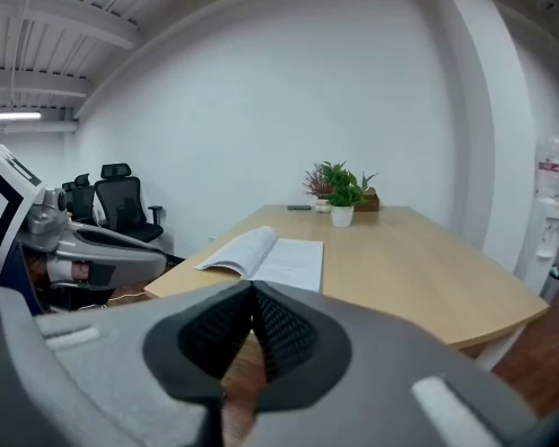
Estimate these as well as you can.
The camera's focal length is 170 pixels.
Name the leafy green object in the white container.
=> A potted plant
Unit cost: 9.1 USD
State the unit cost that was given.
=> The unit cost is 9.1 USD.
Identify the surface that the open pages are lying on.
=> A light wood table
Tell me the distance from the viewpoint to pixel (192, 111).
=> 118.4cm.
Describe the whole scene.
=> A light wood table stands against a plain white wall, with an open book near its front edge and potted plants toward the back. Black office chairs and a grey piece of robotic equipment are on the left. The grey and black parts of a gripper fill the foreground.
